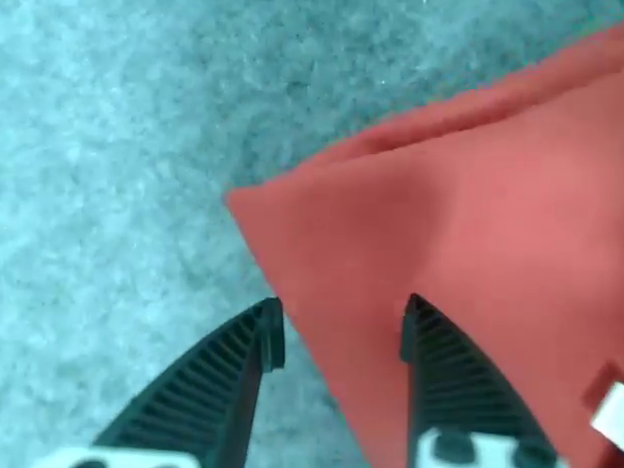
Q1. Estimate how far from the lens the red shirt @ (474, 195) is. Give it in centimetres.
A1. Looks like 13.9 cm.

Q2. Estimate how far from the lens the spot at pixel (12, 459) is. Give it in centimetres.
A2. Looks like 17.4 cm.

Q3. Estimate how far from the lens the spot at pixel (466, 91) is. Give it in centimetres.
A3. Looks like 14.3 cm.

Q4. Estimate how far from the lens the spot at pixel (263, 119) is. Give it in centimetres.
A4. Looks like 14.8 cm.

